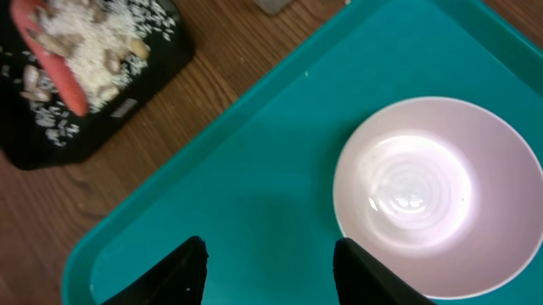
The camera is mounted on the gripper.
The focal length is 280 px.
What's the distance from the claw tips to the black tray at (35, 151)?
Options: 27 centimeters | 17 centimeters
27 centimeters
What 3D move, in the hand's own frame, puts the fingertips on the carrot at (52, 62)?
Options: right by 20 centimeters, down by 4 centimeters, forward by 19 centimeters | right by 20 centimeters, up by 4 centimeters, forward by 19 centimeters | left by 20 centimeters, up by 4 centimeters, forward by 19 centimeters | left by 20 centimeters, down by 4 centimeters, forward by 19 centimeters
left by 20 centimeters, up by 4 centimeters, forward by 19 centimeters
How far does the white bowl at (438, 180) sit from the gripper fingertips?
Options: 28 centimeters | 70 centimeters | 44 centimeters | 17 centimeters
17 centimeters
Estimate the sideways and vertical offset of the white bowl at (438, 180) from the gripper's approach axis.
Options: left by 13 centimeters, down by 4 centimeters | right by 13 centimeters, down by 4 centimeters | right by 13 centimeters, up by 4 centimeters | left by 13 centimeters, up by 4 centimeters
right by 13 centimeters, down by 4 centimeters
